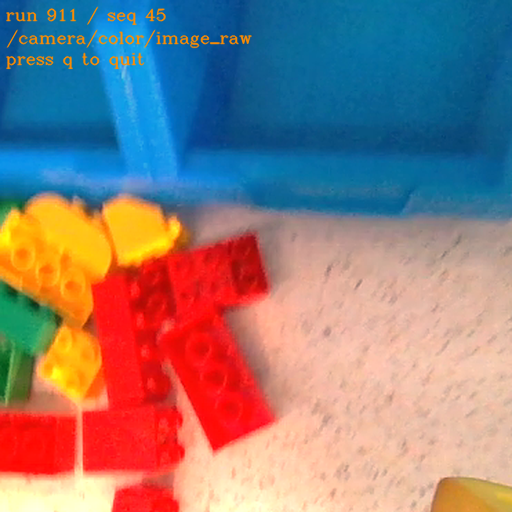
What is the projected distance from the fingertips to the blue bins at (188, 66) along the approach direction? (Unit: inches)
7.7 inches
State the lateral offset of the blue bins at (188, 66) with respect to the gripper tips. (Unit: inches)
0.1 inches left
